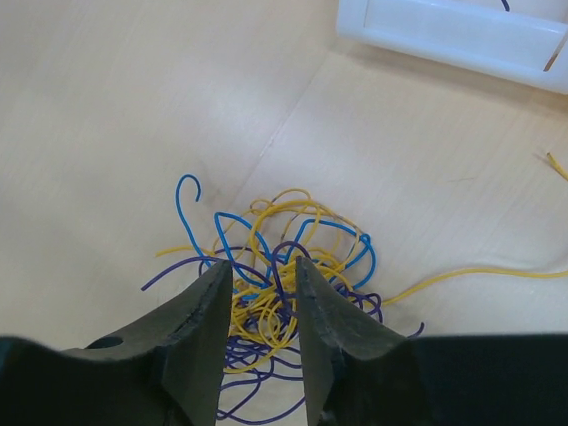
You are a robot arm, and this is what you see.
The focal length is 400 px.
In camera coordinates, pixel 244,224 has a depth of twenty-five centimetres.
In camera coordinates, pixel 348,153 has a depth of twenty-four centimetres.
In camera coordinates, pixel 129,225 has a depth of twenty-eight centimetres.
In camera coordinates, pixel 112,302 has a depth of twenty-eight centimetres.
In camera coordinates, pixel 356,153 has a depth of twenty-four centimetres.
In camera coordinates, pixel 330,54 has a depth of twenty-five centimetres.
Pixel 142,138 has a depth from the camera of twenty-eight centimetres.
